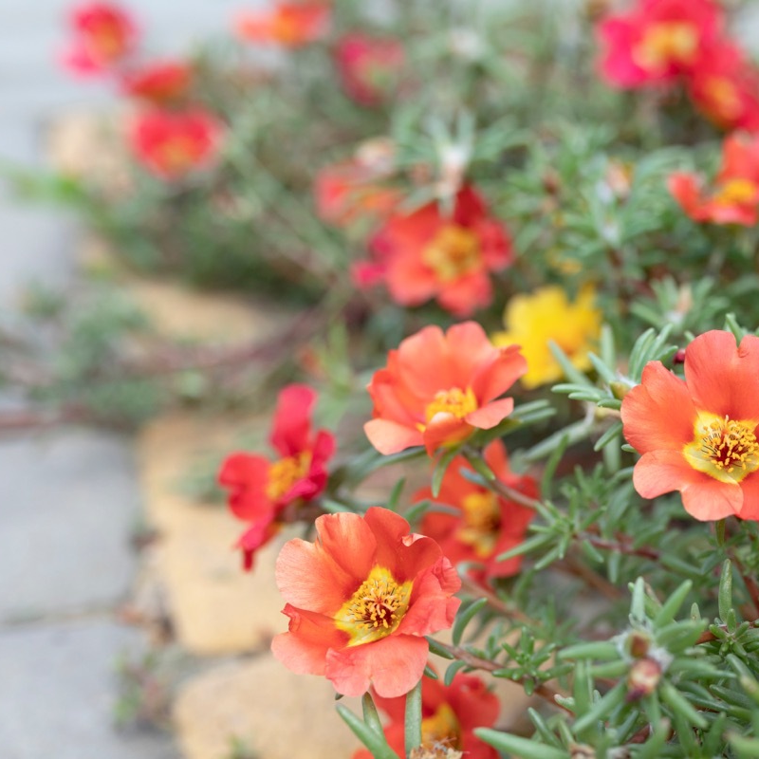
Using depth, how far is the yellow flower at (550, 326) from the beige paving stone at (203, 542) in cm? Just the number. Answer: 12.8
